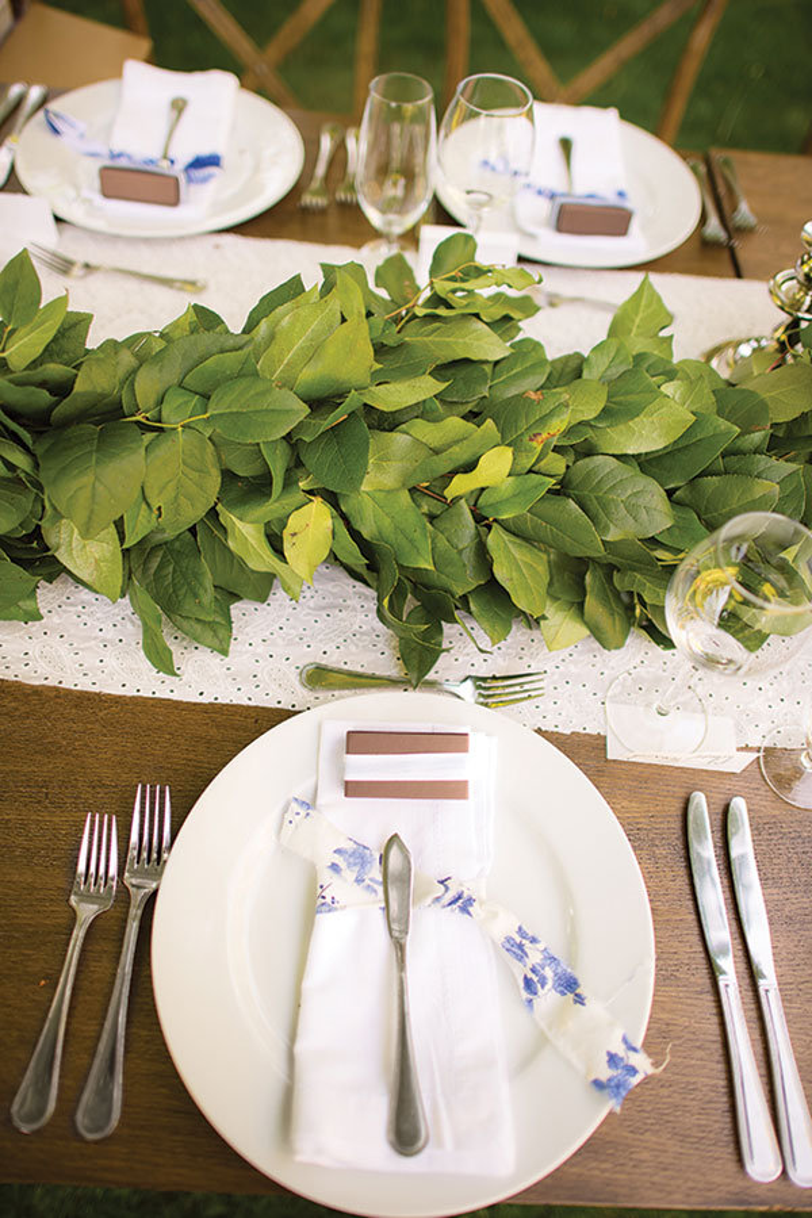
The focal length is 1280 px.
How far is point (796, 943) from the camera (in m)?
0.774
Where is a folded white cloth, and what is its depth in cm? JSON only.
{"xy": [368, 985], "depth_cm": 71.0}
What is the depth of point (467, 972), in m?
0.718
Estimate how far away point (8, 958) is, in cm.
72.7
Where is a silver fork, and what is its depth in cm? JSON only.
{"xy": [114, 1027], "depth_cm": 69.4}
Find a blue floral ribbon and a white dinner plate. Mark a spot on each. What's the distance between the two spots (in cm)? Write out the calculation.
Blue floral ribbon: at (505, 931), depth ≈ 73.2 cm
White dinner plate: at (232, 194), depth ≈ 119.1 cm
Offset in the image plane ≈ 61.2 cm
Depth offset = 119.1 - 73.2 = 45.9 cm
Distance = √(offset in the image plane² + depth offset²) = √(61.2² + 45.9²) = 76.5 cm
